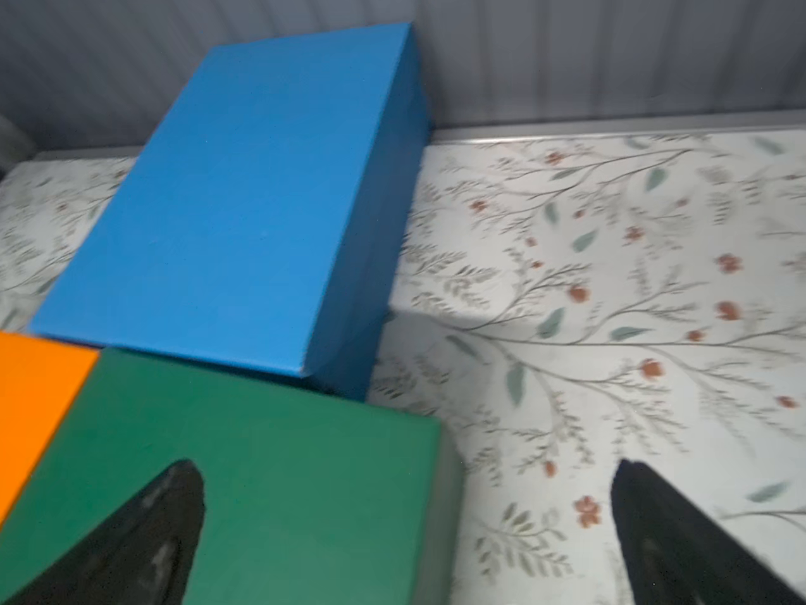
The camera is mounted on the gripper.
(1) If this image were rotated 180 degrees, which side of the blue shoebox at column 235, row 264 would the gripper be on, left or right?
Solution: left
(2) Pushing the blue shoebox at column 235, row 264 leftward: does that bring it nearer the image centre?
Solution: no
